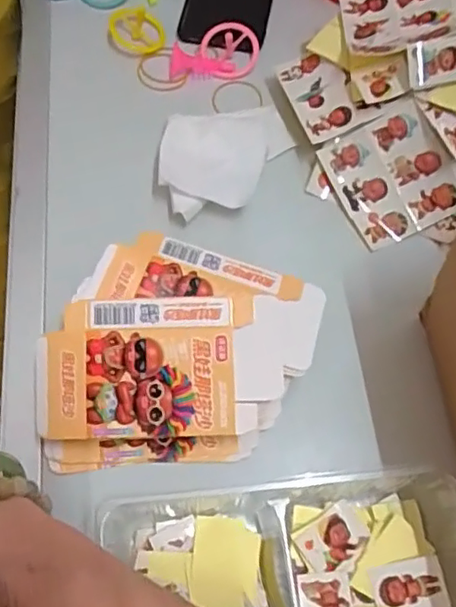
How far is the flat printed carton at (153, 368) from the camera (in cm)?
36.0
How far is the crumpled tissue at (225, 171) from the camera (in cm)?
45.6
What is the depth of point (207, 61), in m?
0.494
